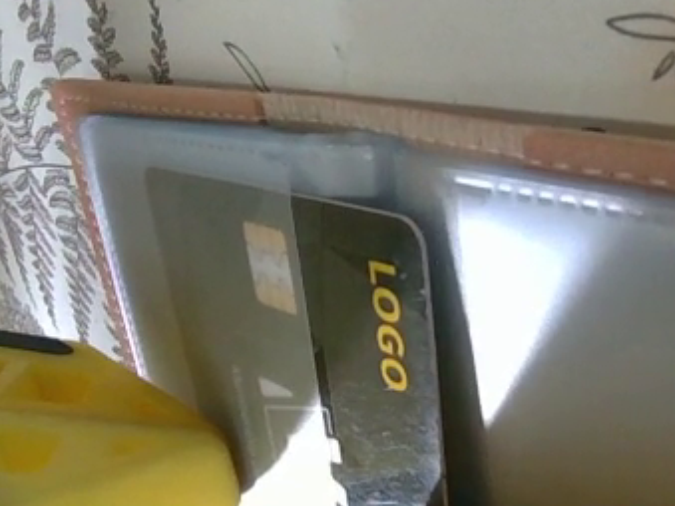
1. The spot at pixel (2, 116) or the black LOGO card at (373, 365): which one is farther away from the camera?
The spot at pixel (2, 116), by depth.
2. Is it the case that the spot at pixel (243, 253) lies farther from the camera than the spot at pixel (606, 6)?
Yes.
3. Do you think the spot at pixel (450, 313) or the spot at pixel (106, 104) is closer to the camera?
The closer one is the spot at pixel (450, 313).
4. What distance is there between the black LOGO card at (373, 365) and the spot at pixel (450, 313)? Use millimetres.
I get 14 mm.
